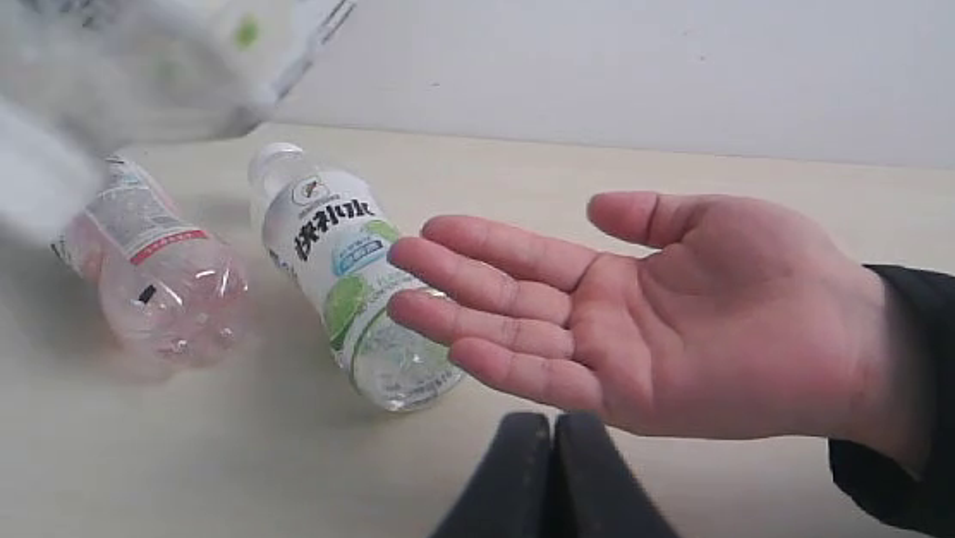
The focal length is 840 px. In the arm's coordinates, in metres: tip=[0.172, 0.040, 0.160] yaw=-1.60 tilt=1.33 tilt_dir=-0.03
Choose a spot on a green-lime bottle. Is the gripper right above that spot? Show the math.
Green-lime bottle: pixel (352, 289)
Where the gripper would land: below the picture
Offset right in the picture: about -0.082 m
Offset up in the picture: about 0.227 m
Picture right, in the arm's axes = (cos(yaw), sin(yaw)) = (cos(-1.60), sin(-1.60)) = (-0.029, -1.000)
Picture up, in the arm's axes = (-sin(yaw), cos(yaw)) = (1.000, -0.029)
Move = offset right * picture right + offset up * picture up = -0.082 * (-0.029, -1.000) + 0.227 * (1.000, -0.029) = (0.229, 0.075) m
Goal = tip + move = (0.172, 0.040) + (0.229, 0.075) = (0.401, 0.115) m
Distance to move = sqrt(0.229^2 + 0.075^2) = 0.241 m
Lined up (within 0.02 m)? 0.241 >= 0.02, so no
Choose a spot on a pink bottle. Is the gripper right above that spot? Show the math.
Pink bottle: pixel (164, 282)
Where the gripper would land: below the picture
Offset right in the picture: about -0.167 m
Offset up in the picture: about 0.228 m
Picture right, in the arm's axes = (cos(yaw), sin(yaw)) = (cos(-1.60), sin(-1.60)) = (-0.029, -1.000)
Picture up, in the arm's axes = (-sin(yaw), cos(yaw)) = (1.000, -0.029)
Move = offset right * picture right + offset up * picture up = -0.167 * (-0.029, -1.000) + 0.228 * (1.000, -0.029) = (0.233, 0.160) m
Goal = tip + move = (0.172, 0.040) + (0.233, 0.160) = (0.405, 0.200) m
Distance to move = sqrt(0.233^2 + 0.160^2) = 0.283 m
Lined up (within 0.02 m)? 0.283 >= 0.02, so no
